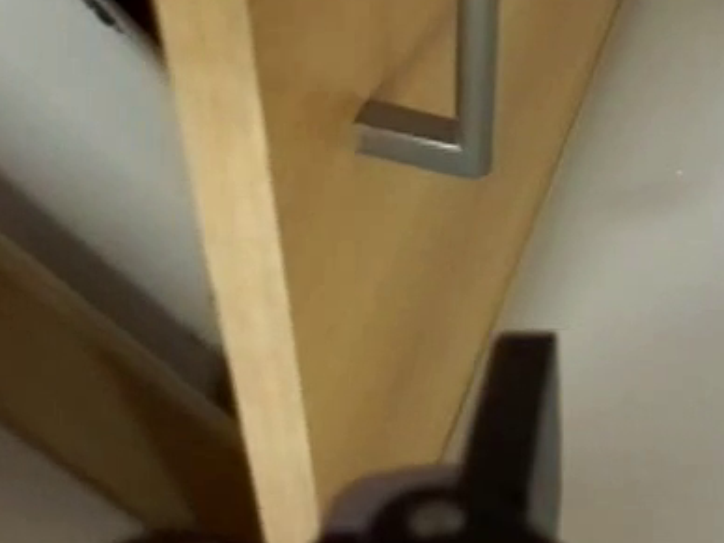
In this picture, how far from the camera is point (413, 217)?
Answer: approximately 16.2in
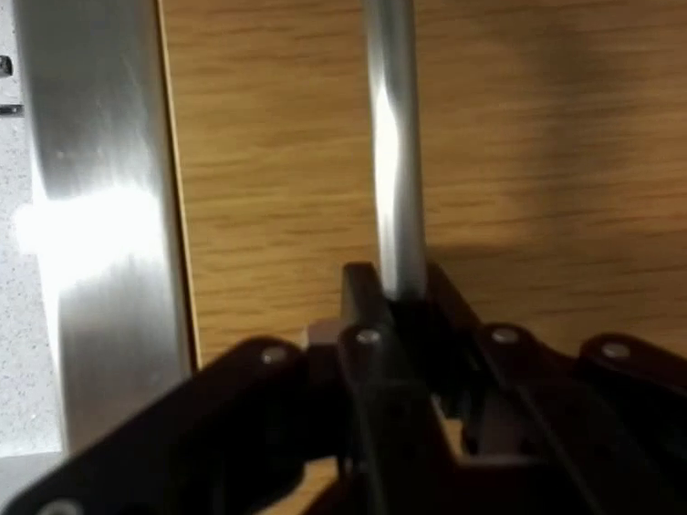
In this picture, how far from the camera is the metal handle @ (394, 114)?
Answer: approximately 5.5in
